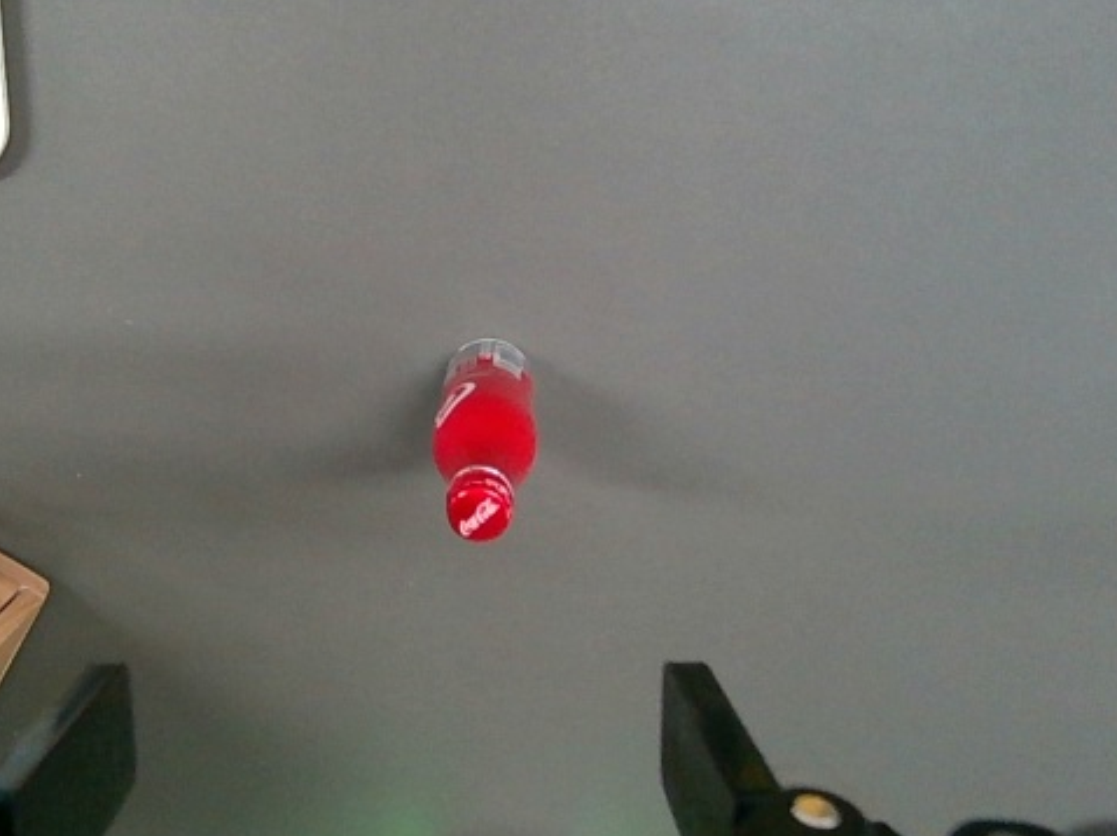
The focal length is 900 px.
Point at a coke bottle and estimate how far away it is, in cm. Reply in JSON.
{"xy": [487, 423], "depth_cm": 42.1}
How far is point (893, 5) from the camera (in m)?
0.475
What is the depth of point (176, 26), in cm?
49.7
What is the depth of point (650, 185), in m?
0.509
